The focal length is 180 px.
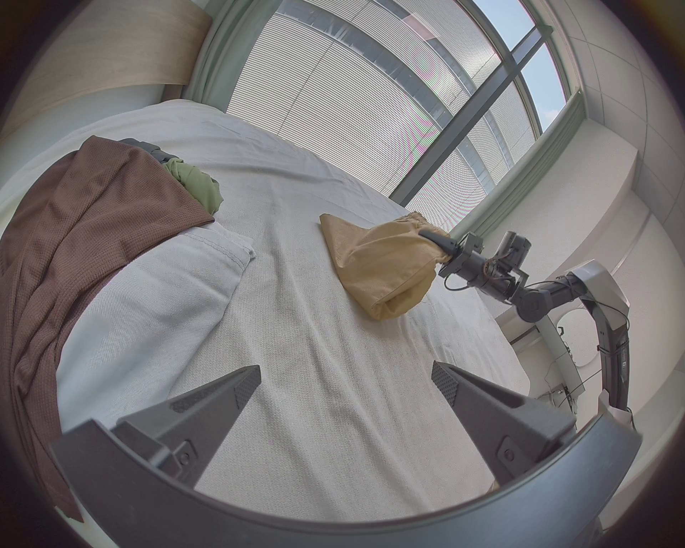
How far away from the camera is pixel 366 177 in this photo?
4.121 feet

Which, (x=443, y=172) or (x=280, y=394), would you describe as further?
(x=443, y=172)

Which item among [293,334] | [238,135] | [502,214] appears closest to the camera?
[293,334]

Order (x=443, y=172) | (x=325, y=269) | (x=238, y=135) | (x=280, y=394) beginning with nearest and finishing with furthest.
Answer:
1. (x=280, y=394)
2. (x=325, y=269)
3. (x=238, y=135)
4. (x=443, y=172)

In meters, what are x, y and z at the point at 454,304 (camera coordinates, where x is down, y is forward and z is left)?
(0.102, 0.569, -0.383)

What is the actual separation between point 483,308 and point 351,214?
0.87m

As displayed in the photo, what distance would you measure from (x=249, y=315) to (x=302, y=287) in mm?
87

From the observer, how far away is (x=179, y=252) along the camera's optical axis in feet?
0.47

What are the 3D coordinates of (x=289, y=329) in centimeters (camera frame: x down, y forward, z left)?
(6.4, 20.6, 6.1)

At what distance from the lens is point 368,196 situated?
35.65 inches

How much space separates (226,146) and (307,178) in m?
0.26

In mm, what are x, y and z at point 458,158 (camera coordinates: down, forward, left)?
(-914, 1159, -915)

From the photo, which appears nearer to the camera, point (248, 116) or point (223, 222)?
point (223, 222)

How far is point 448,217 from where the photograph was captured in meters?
1.57

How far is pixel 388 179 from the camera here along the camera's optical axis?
1.31m

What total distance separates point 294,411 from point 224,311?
12.2cm

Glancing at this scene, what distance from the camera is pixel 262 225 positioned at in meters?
0.29

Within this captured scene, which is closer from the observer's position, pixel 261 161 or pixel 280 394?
pixel 280 394

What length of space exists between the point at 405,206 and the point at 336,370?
4.842 ft

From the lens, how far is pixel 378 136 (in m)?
1.05

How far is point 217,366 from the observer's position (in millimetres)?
136

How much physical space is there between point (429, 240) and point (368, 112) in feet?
3.73

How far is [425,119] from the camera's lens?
1.00 meters
